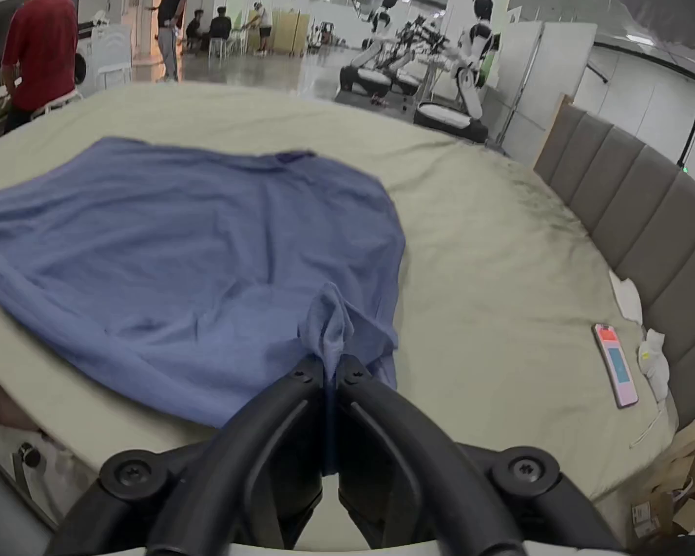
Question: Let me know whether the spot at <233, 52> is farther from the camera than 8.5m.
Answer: no

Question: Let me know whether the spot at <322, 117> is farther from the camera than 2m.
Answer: no

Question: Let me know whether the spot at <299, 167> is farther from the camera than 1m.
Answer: no

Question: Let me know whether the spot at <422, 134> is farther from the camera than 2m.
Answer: no

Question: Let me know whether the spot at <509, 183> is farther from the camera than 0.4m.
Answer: yes

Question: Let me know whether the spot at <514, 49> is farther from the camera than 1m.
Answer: yes

